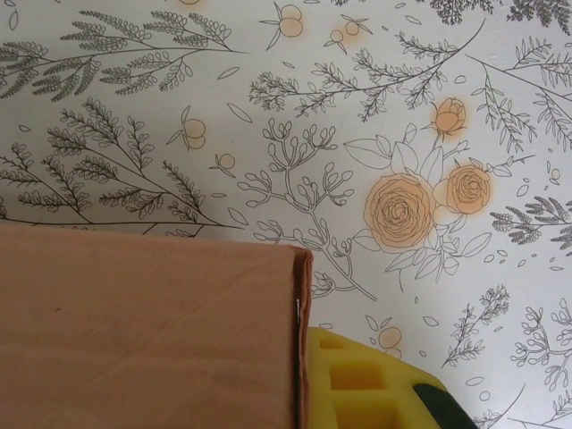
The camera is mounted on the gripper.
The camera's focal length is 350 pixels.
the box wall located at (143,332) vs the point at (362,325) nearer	the box wall located at (143,332)
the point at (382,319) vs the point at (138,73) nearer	the point at (138,73)
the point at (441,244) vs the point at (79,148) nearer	the point at (79,148)
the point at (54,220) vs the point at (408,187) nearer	the point at (54,220)
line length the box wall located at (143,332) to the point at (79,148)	11 cm
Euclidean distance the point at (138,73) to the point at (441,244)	17 cm
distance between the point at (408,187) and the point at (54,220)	17 cm
